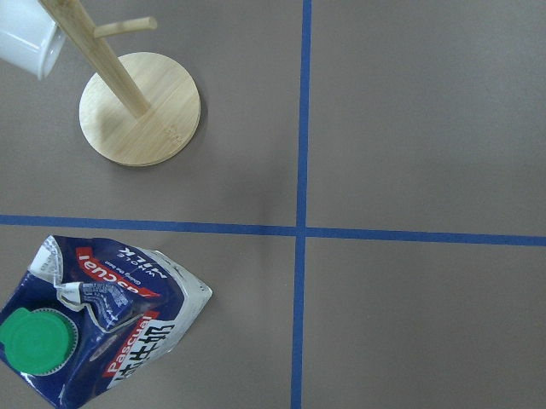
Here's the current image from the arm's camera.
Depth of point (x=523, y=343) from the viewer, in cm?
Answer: 38.7 centimetres.
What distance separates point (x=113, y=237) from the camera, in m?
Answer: The camera is 0.406 metres from point (x=113, y=237).
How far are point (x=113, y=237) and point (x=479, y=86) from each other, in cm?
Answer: Looks like 42.5 centimetres.
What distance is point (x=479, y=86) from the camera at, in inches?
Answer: Somewhere near 17.2 inches.
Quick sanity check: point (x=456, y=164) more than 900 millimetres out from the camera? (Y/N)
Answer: N.
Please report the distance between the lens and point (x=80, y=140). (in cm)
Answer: 42.6 centimetres.
